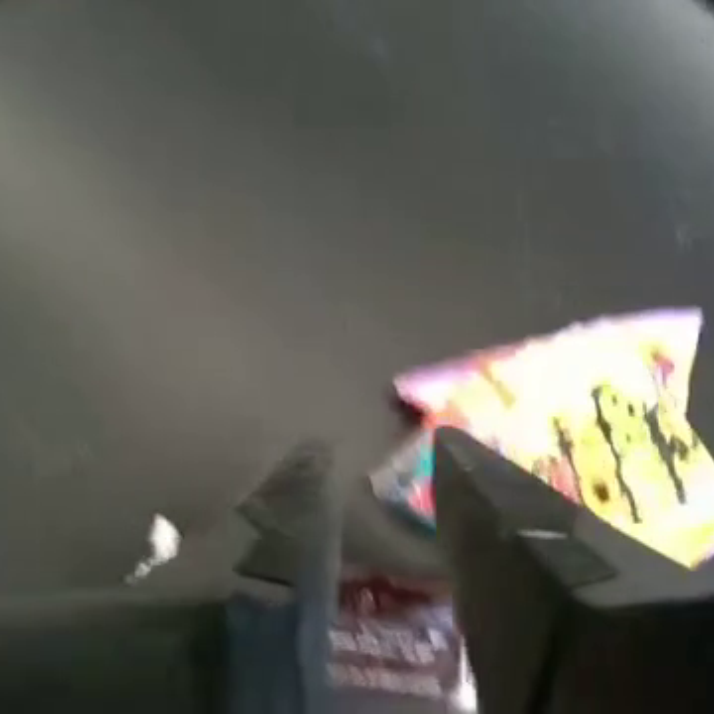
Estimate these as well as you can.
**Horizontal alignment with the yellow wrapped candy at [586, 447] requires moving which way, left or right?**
Right for the yellow wrapped candy at [586, 447].

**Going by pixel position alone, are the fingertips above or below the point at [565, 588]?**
In the 2D image, the fingertips are above the point at [565, 588].

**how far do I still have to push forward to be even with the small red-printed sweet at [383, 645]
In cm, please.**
That'd be 3.0cm.

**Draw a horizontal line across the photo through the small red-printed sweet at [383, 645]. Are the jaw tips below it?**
No.

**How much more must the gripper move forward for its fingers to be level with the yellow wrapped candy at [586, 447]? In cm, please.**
Approximately 5.6cm.

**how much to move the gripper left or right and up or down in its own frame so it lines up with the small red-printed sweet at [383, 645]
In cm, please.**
Move the gripper 0.5cm right and 6.9cm down.

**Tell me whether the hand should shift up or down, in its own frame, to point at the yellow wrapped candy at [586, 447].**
Go down.

